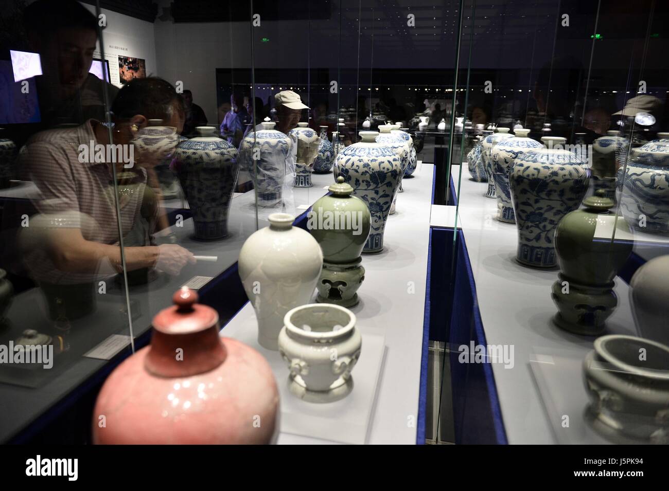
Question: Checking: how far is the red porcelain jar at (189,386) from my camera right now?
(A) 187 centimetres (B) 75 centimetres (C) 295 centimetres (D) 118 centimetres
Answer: B

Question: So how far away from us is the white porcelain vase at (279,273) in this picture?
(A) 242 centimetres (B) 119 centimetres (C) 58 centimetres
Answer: B

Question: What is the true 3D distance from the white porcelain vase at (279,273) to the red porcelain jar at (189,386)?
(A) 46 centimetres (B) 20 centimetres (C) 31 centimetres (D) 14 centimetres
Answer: A

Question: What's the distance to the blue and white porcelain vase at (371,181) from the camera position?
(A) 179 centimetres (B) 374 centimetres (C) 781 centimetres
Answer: A

